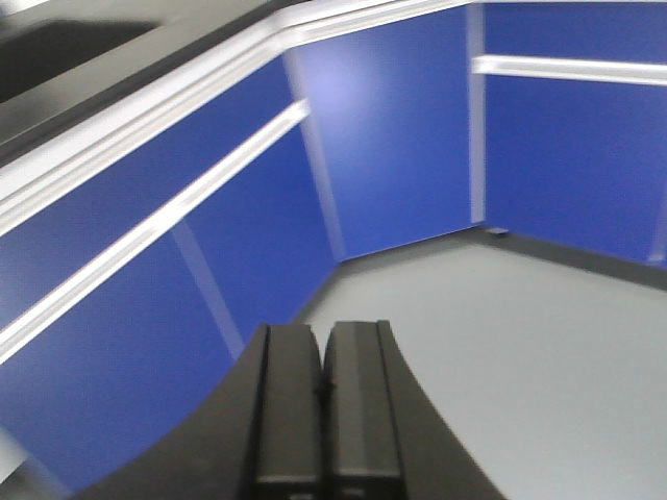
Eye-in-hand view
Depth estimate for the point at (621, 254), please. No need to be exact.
About 1190 millimeters
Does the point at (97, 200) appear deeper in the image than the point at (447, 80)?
No
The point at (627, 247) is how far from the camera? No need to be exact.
About 1178 millimeters
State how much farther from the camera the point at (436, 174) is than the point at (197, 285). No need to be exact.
About 347 millimeters
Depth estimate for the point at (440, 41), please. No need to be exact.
About 977 millimeters
